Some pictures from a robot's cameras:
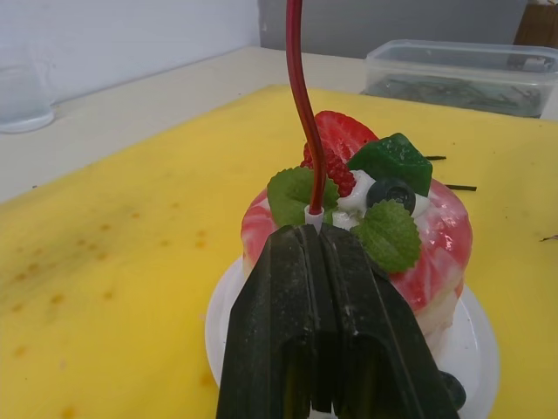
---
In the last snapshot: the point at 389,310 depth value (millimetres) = 63
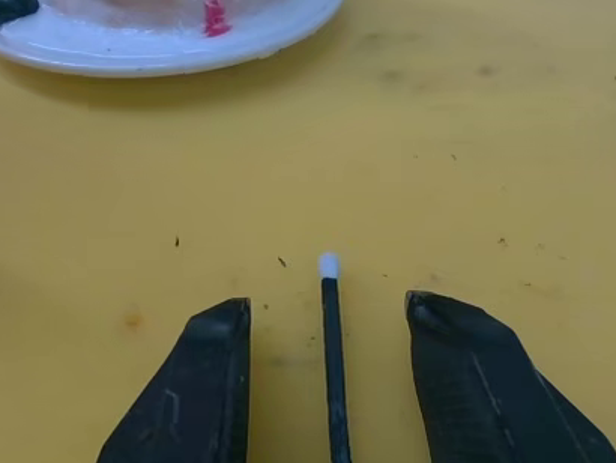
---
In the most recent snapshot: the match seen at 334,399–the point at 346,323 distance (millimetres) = 17
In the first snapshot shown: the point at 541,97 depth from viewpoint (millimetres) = 375
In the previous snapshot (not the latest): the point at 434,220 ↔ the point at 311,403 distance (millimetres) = 79
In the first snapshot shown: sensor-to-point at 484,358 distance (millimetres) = 143
